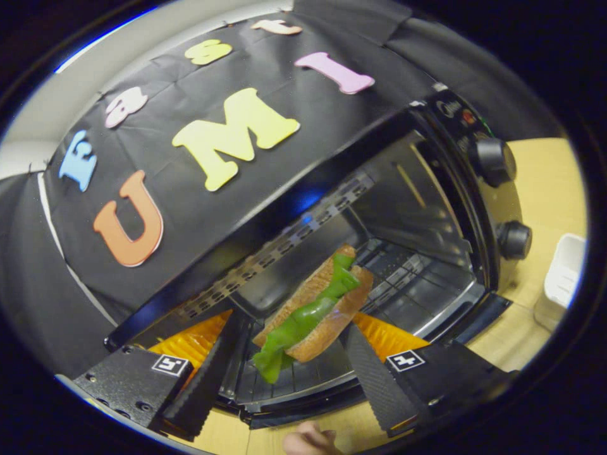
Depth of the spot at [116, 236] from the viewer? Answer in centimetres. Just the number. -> 46.9
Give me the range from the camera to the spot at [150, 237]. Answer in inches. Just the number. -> 19.6
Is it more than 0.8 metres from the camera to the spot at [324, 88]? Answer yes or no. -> No
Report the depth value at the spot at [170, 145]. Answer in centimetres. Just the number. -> 51.2
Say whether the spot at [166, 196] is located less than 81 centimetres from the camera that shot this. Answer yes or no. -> Yes
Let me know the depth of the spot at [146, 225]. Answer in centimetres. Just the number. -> 49.5
